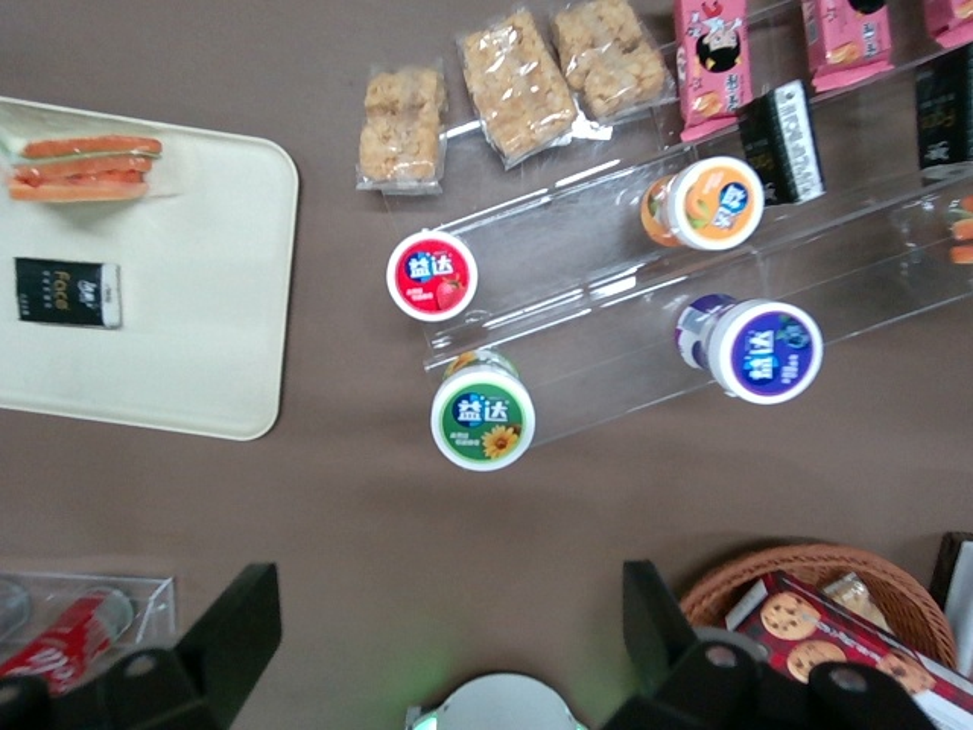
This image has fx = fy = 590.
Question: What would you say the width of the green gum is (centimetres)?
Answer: 5.7 cm

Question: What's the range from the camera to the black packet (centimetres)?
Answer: 48.8 cm

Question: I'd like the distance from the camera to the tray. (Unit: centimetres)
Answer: 52.8 cm

